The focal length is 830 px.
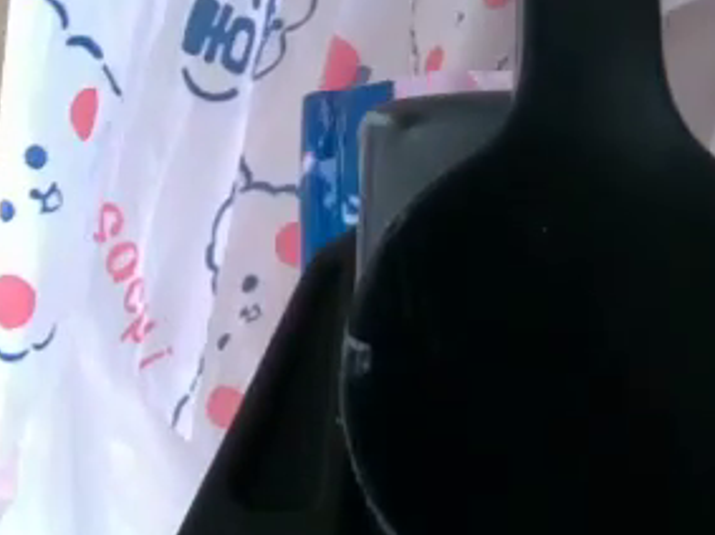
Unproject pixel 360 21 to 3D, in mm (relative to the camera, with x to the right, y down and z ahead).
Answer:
(1, -70, 238)

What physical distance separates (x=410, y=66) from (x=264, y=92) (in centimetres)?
6.1

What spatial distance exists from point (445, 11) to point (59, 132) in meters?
0.138

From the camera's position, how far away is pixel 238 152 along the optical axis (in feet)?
0.712

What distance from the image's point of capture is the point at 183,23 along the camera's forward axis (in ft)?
0.618

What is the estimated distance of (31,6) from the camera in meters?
0.166

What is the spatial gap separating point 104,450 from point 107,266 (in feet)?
0.166

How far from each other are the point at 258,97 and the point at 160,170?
3.5cm

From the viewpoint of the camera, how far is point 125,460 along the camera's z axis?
219 mm

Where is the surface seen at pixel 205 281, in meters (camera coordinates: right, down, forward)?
(-0.040, 0.004, 0.225)

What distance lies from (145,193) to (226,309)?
0.052 m

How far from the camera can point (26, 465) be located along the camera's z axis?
0.190 meters

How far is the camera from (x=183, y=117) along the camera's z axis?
19.7cm

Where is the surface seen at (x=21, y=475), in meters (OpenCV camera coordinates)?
(-0.075, 0.047, 0.190)

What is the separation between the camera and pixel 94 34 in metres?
0.169

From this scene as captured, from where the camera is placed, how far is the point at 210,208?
217mm

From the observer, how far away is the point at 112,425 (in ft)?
0.694
